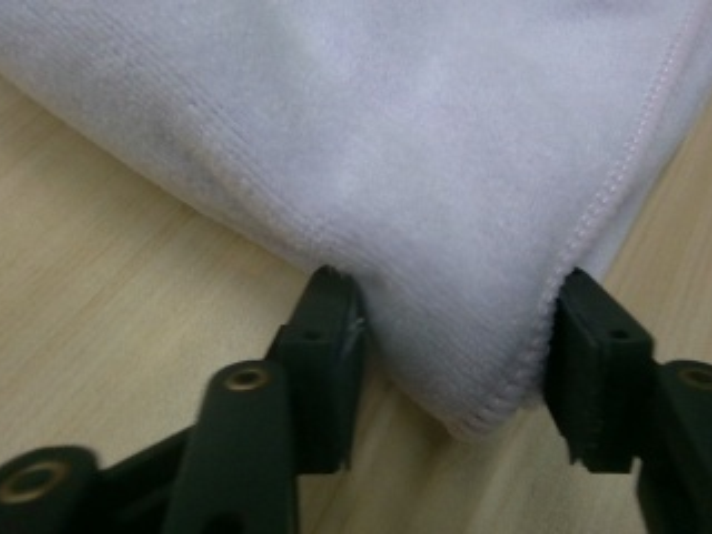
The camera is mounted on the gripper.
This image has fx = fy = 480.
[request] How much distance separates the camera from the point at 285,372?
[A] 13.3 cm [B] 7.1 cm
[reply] B
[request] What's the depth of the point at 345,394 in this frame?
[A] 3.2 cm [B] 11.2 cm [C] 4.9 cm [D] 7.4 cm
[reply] D
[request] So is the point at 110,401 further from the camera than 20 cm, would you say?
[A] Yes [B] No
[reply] B
